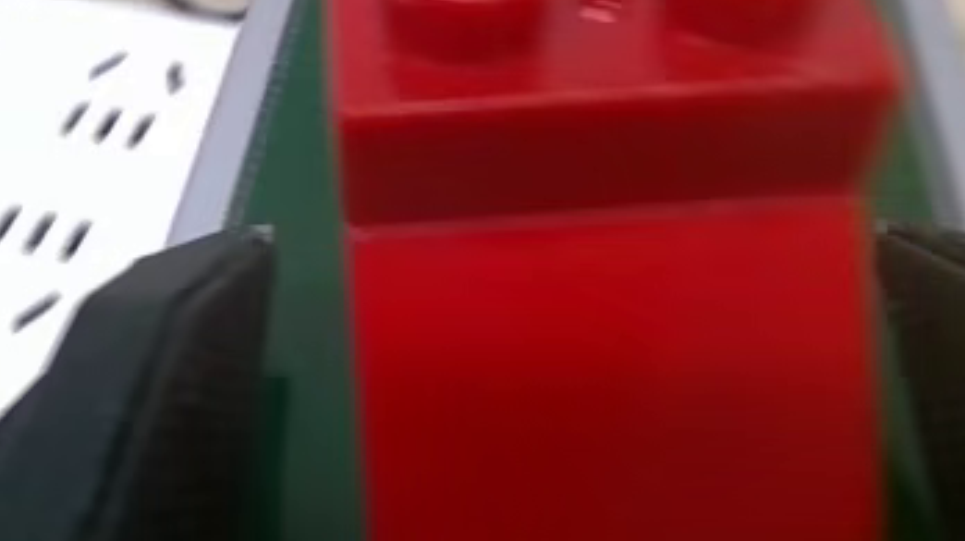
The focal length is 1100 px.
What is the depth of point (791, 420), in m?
0.079
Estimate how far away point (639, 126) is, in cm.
7.7
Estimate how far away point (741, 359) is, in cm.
8.0
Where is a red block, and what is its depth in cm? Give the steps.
Pixel: (608, 129)
Edge pixels: (352, 330), (868, 287)
Size in pixels = √((868 - 352)² + (330 - 287)²) = 518 px
Physical size ≈ 3.8 cm
Distance = focal length · physical size / size in pixels = 1100 · 3.8 / 518 = 8.1 cm
